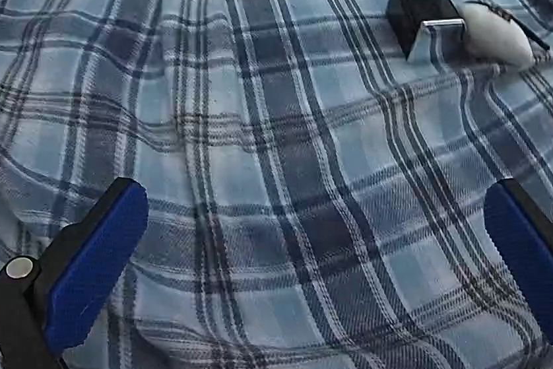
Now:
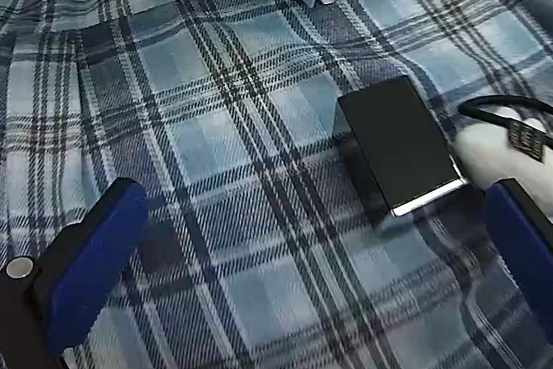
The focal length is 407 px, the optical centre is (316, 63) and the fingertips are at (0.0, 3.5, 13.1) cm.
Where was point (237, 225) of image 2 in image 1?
[323, 43]
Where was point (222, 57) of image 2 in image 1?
out of view
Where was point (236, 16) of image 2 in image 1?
out of view
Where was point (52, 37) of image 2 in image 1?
out of view
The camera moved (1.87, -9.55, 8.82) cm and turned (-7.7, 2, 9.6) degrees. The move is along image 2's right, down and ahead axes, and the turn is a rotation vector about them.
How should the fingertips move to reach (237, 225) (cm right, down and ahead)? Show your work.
Match in image 1: (323, 43)
Lens distortion: noticeable, but triangulation still works here
Corrected for the turn = (323, 43) rotated by (7.7, -2, -9.6) degrees = (301, -12)
Shift in y = -12 - 225 = -237 px
Pixels from centre = -12 - 63 = -75 px
Depth = (focal length * move down - pixels from centre * move ahead) / shift = (407 * (-9.55) - (-75) * 8.82) / (-237) = (-3886.85 - (-661.5)) / (-237) = -3225.35 / (-237) = 13.6 cm
Right of the camera ≈ -2.8 cm
Down from the camera ≈ 5.8 cm
Offset = (right, down, depth) - fingertips = (-2.8, 5.8, 13.6) - (0.0, 3.5, 13.1) = (-2.8, 2.3, 0.5) cm
Between the fingers? no
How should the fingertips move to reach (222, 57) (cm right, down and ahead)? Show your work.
Match in image 1: out of view, so can't triangulate
Estimated depth ≈ 16.7 cm
Right of the camera ≈ -4.0 cm
Down from the camera ≈ -0.3 cm
Offset = (right, down, depth) - fingertips = (-4.0, -0.3, 16.7) - (0.0, 3.5, 13.1) = (-4.0, -3.8, 3.6) cm
Between the fingers? no
